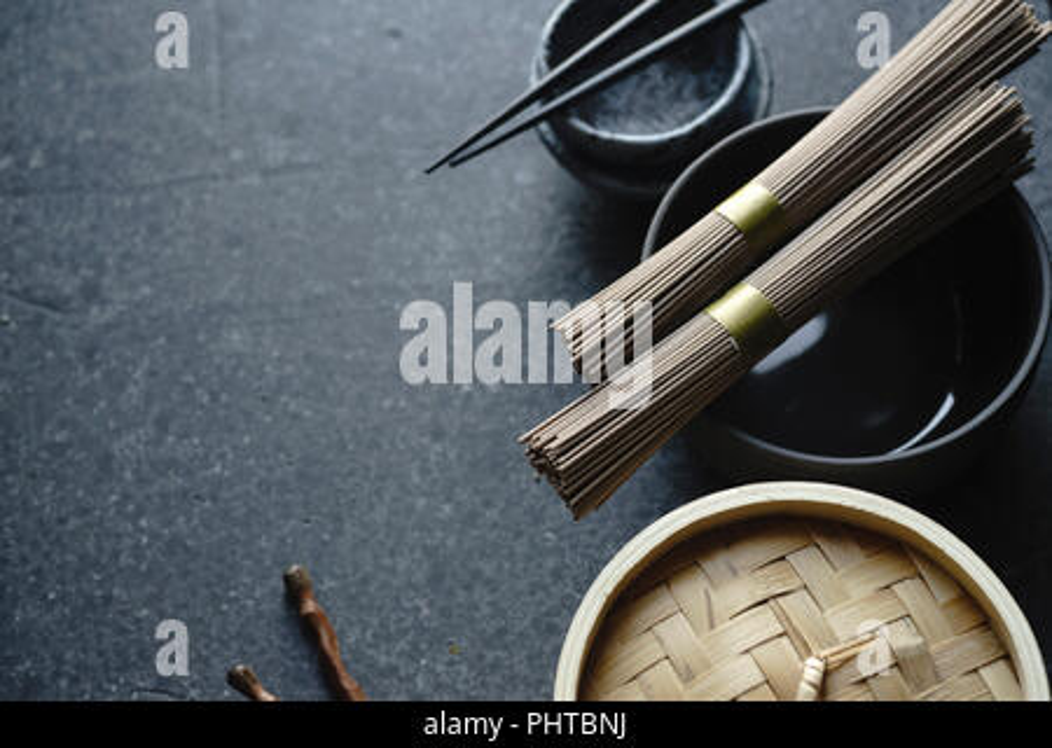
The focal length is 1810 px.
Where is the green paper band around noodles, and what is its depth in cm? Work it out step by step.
Pixel: (749, 321)
Edges: (725, 295), (774, 347)
Size in the image = √((774 − 725)² + (347 − 295)²) = 71 px
Actual size ≈ 2.5 cm
Depth = focal length × actual size / size in the image = 1810 × 2.5 / 71 = 63.7 cm
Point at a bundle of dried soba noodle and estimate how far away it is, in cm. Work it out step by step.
Pixel: (784, 298)
Edges: (550, 480), (1022, 111)
Size in the image = √((1022 − 550)² + (480 − 111)²) = 599 px
Actual size ≈ 21.1 cm
Depth = focal length × actual size / size in the image = 1810 × 21.1 / 599 = 63.8 cm
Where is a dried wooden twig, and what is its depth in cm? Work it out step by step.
Pixel: (321, 634)
Edges: (291, 566), (351, 700)
Size in the image = √((351 − 291)² + (700 − 566)²) = 147 px
Actual size ≈ 5.9 cm
Depth = focal length × actual size / size in the image = 1810 × 5.9 / 147 = 72.6 cm
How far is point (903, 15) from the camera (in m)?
0.795
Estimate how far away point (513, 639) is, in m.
0.737
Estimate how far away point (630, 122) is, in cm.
74.6
